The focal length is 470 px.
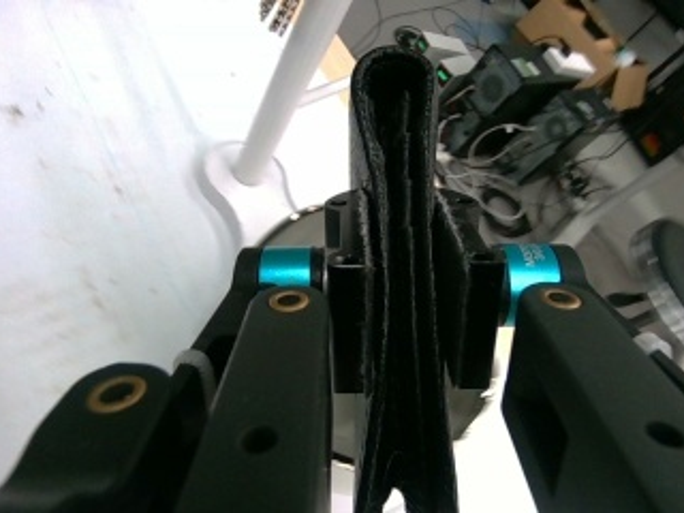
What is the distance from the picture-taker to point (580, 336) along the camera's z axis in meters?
0.07

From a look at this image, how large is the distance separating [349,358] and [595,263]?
1796 mm

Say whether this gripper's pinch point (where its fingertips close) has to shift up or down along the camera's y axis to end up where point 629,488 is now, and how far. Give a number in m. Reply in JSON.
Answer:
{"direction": "down", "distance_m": 0.017}

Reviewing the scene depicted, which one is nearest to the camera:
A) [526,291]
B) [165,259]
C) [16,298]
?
[526,291]

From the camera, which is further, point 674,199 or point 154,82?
point 674,199

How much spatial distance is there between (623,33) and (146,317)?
3117mm

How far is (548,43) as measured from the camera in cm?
155.3

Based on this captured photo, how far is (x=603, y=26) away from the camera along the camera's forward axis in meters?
2.24

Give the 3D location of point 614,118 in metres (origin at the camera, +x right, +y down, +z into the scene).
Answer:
(0.940, -0.476, 1.553)

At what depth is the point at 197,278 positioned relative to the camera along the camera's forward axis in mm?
280

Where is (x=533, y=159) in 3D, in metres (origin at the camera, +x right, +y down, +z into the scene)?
(0.661, -0.336, 1.574)

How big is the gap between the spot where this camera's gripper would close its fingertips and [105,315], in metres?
0.20

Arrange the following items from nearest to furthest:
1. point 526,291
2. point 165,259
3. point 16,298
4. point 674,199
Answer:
point 526,291 < point 16,298 < point 165,259 < point 674,199

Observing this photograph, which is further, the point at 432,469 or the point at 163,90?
the point at 163,90

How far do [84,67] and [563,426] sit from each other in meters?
0.36

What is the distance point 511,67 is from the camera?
136.6 cm

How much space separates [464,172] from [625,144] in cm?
130.0

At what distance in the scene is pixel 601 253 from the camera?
169.1 cm

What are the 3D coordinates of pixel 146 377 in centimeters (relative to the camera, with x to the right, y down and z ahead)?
(-2.6, 1.6, 6.3)

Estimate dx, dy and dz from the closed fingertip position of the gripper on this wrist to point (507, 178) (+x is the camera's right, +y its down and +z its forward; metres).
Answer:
(0.591, -0.291, 1.556)

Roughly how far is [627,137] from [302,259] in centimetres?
282.7

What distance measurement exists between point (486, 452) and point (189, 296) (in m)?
0.22

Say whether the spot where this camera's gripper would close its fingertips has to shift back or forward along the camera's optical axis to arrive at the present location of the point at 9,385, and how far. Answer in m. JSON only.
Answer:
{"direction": "forward", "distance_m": 0.104}

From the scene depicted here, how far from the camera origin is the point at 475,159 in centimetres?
162.6

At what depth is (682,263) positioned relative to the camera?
0.83 m

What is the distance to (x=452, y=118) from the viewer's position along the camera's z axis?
5.232ft
